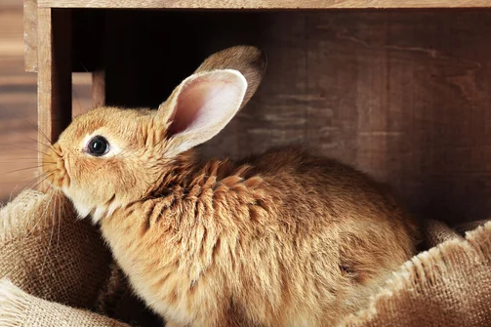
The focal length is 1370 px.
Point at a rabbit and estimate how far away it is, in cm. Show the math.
Location: (227, 219)
Edges: (63, 131), (368, 295)
Span in pixels = sqrt((368 - 63)**2 + (295 - 131)**2) = 346 px
True span ~ 26.0 cm
Distance = focal length * true span / span in pixels = 1370 * 26.0 / 346 = 102.9 cm
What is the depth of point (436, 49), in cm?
125.5
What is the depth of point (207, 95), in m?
1.035
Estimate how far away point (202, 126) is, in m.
1.040
